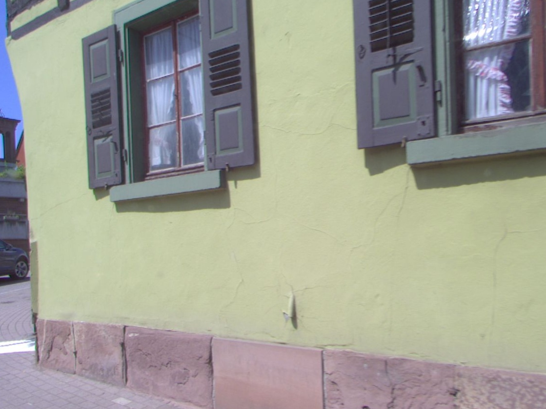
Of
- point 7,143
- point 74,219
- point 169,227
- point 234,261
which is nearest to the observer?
point 234,261

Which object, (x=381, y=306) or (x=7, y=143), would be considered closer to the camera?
(x=381, y=306)

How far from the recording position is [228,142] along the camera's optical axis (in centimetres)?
369

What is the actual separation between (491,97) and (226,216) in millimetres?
2027

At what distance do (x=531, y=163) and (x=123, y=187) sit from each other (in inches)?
131

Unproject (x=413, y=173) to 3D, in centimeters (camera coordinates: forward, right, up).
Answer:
(283, 84, 18)

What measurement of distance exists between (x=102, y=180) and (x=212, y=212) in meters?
1.37

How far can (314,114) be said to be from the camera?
3.27 meters

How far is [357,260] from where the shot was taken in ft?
9.98

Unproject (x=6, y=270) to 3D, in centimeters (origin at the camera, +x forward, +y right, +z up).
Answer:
(1611, -863, -211)

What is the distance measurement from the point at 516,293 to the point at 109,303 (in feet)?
11.7

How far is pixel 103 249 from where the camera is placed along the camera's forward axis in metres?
4.67

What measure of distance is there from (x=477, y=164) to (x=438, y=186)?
245mm

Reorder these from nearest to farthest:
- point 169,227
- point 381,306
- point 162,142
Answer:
point 381,306, point 169,227, point 162,142

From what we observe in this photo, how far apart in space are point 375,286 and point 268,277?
0.87 metres

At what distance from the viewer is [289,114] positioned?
3.40 m

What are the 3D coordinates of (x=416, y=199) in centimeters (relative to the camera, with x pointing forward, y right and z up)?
(281, 86, 3)

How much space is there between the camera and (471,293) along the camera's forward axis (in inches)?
102

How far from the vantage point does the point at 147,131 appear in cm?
457

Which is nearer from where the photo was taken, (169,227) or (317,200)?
(317,200)

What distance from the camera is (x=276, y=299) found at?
342cm

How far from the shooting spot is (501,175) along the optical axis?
2.52 m

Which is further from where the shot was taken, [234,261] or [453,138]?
[234,261]
